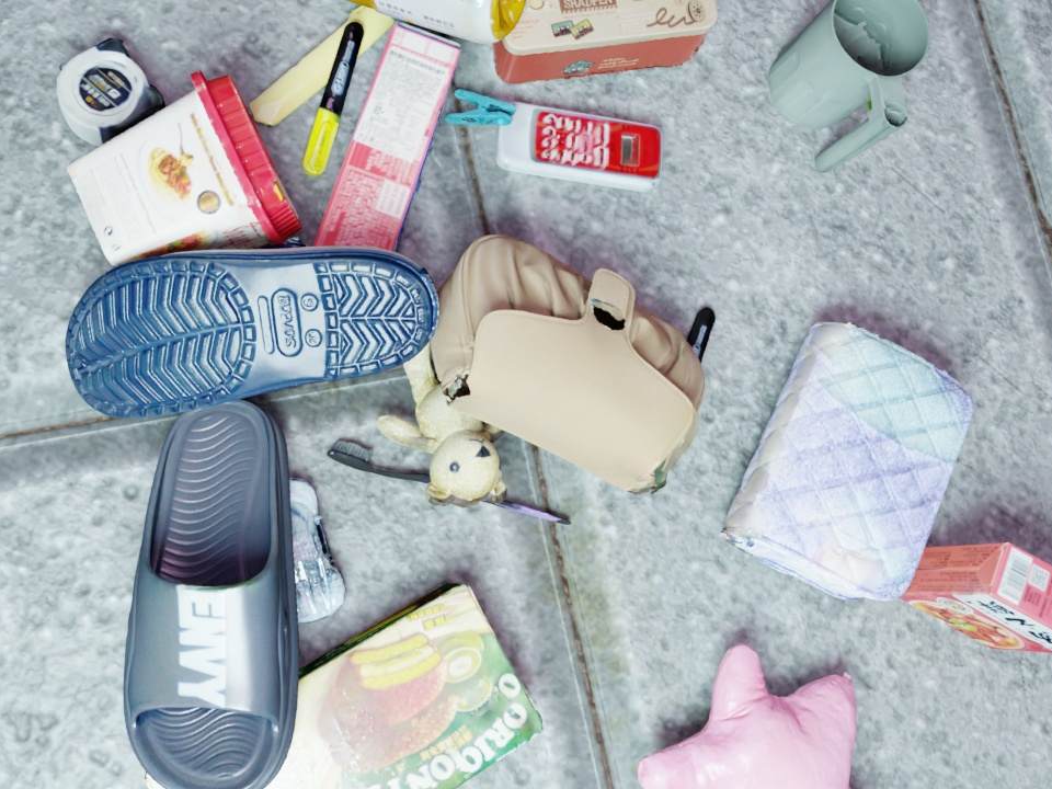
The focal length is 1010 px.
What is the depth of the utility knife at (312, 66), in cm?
77.3
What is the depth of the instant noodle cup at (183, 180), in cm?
69.2
